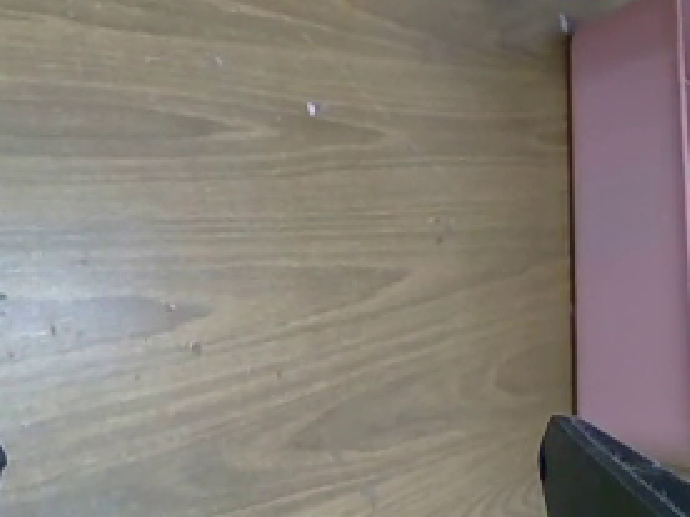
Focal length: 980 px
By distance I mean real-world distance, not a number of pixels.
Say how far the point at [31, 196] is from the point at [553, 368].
Approx. 34.7 cm

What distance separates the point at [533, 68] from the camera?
Approx. 63.7 cm

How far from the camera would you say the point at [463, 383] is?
Approx. 52.9 cm

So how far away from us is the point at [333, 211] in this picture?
Approx. 48.0 cm

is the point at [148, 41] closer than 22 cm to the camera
Nope

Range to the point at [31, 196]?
Approx. 36.4 cm

